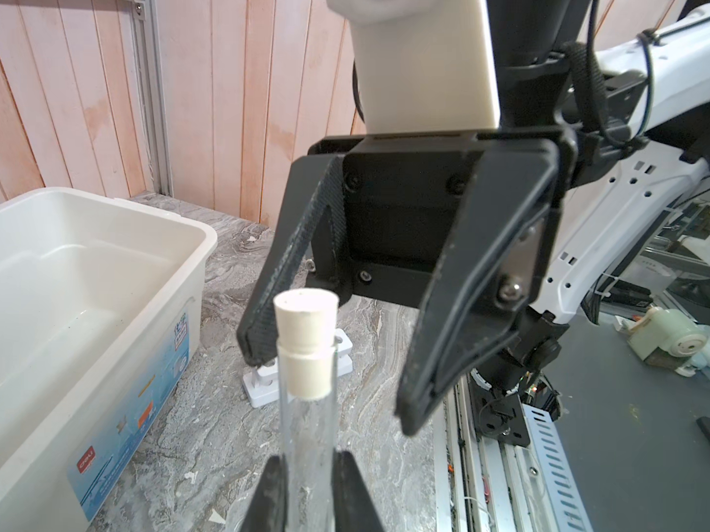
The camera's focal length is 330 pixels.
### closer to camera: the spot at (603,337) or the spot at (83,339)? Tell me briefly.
The spot at (83,339), I think.

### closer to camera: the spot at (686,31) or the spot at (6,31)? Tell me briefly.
The spot at (686,31), I think.

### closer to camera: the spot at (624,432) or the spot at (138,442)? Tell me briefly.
The spot at (138,442), I think.

